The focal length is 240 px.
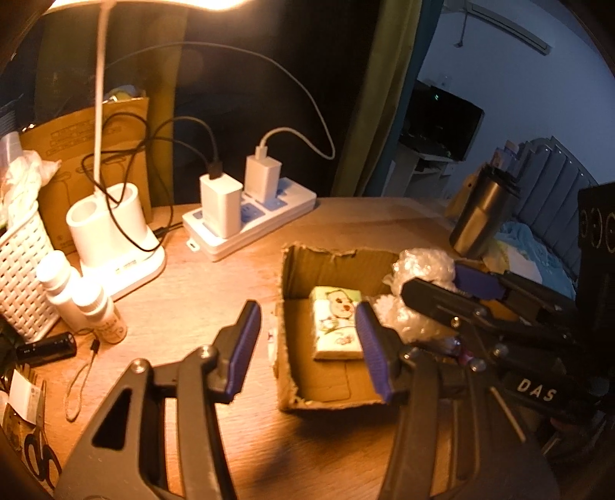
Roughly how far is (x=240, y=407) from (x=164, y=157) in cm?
35.6

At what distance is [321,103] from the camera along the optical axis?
2.410 ft

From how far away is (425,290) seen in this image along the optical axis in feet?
0.383

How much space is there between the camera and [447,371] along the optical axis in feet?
0.217

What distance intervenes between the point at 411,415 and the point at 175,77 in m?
0.405

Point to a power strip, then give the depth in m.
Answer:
(246, 223), 0.270 m

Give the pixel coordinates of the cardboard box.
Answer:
(286, 339)

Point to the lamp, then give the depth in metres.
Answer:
(115, 238), 0.183 metres

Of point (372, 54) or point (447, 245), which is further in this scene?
point (372, 54)

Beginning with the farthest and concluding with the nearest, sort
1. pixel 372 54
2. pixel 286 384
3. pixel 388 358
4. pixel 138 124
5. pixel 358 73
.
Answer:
pixel 358 73, pixel 372 54, pixel 138 124, pixel 286 384, pixel 388 358

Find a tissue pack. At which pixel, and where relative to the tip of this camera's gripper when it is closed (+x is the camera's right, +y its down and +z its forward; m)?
[335, 323], offset (0.025, 0.027, 0.056)

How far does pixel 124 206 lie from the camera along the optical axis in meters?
0.183

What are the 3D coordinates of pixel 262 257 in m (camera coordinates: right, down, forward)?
(-0.051, 0.011, 0.272)

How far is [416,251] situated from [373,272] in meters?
0.074

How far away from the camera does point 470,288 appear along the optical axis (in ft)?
0.462

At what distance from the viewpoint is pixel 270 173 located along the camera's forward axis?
284mm

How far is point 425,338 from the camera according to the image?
0.415 ft

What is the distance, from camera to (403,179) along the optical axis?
3.584 feet

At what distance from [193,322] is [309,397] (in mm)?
121

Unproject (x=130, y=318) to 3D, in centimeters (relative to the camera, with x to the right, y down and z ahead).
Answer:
(-16.7, 6.6, 17.1)

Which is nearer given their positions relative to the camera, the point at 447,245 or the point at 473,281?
the point at 473,281
